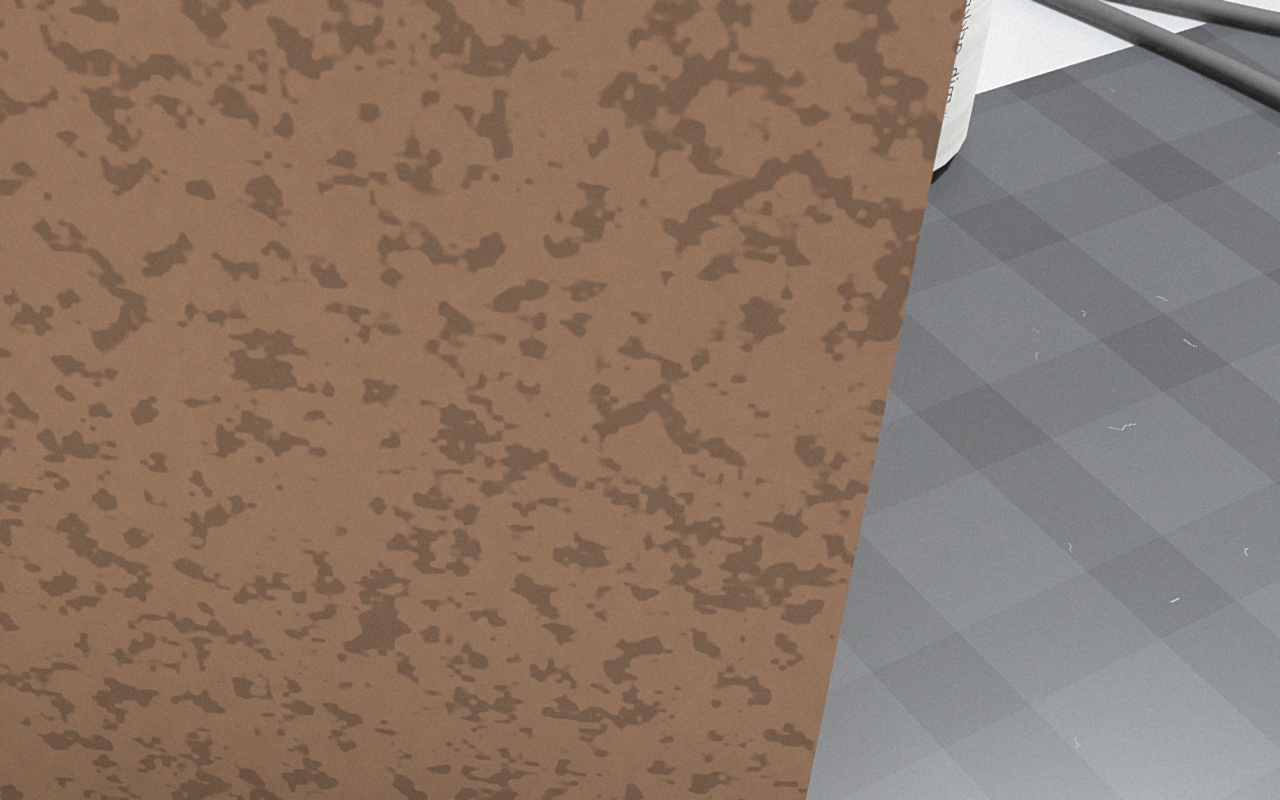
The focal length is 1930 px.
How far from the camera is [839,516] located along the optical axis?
200 millimetres

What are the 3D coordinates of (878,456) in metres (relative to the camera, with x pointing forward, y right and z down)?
(0.417, 0.052, 0.012)

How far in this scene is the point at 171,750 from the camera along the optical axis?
0.232 meters

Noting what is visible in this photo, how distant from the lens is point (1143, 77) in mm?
550

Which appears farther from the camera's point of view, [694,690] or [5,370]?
[694,690]

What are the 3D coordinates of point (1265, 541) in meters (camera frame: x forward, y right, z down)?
(0.405, 0.131, 0.030)

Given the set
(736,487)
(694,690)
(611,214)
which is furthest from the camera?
(694,690)

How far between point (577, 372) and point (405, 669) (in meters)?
0.049

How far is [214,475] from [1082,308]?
303 millimetres

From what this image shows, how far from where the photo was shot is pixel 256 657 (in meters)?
0.220

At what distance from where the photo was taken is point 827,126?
0.170m

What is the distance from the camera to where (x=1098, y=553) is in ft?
1.308

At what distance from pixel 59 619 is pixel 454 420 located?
0.057 m

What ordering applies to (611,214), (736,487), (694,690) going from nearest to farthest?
(611,214)
(736,487)
(694,690)

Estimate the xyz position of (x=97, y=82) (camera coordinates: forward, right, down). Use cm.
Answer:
(17.2, -4.8, -2.8)

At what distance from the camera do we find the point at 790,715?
0.722 feet

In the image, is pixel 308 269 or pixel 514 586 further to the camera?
pixel 514 586

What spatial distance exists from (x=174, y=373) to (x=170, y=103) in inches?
1.25

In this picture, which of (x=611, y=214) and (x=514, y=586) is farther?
(x=514, y=586)

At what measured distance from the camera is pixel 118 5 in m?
0.167

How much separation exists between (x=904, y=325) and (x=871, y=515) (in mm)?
67

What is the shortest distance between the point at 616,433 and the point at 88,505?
0.191ft

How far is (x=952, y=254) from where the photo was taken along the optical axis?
47.7 cm
